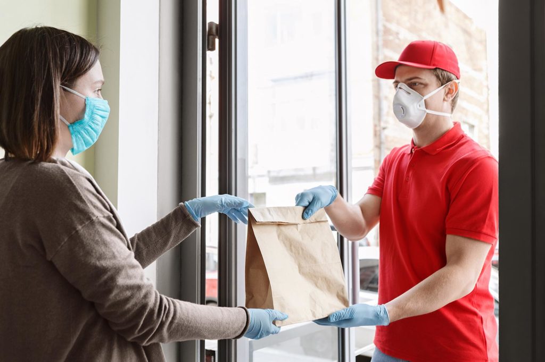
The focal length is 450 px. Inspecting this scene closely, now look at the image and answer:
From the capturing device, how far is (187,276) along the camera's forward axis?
178 centimetres

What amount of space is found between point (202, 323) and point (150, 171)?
85cm

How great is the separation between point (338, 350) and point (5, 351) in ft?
3.81

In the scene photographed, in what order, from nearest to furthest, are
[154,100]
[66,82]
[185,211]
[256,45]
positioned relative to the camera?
[66,82] < [185,211] < [154,100] < [256,45]

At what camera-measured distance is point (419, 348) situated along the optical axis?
128 cm

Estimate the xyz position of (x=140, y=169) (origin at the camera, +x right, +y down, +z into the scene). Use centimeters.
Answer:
(-50, -4, 171)

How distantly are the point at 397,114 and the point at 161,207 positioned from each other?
956 mm

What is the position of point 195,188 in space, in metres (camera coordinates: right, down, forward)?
(-0.30, 0.03, 1.76)

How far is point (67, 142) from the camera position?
43.6 inches

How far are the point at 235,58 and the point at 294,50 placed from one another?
3.56 feet

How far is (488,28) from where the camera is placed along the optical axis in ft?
6.29

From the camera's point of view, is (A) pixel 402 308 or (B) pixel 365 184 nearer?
(A) pixel 402 308

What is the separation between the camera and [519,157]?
85 cm

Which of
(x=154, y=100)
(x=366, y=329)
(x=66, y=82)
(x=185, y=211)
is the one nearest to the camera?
(x=66, y=82)

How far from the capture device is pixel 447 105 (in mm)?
1419

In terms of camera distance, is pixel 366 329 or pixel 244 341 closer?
pixel 244 341

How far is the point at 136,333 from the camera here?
0.95 m

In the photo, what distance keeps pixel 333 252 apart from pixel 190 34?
1.10 m

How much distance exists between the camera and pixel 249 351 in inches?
69.3

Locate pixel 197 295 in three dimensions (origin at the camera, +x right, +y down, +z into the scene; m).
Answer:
(-0.29, 0.45, 1.74)

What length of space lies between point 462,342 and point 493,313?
6.1 inches

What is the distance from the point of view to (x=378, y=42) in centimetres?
303

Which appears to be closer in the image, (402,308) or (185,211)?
(402,308)
